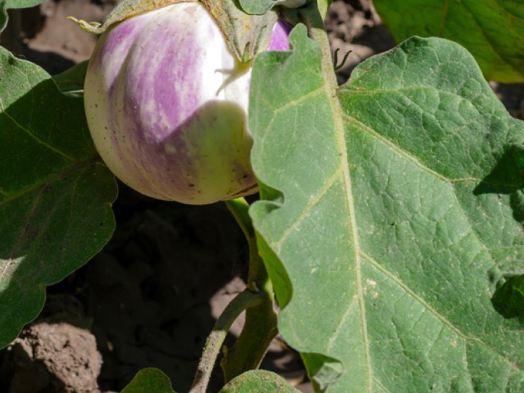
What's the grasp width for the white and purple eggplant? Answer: Width-wise, the white and purple eggplant comes in at 86 mm.
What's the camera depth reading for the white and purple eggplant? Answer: The camera sees the white and purple eggplant at a depth of 584 mm.
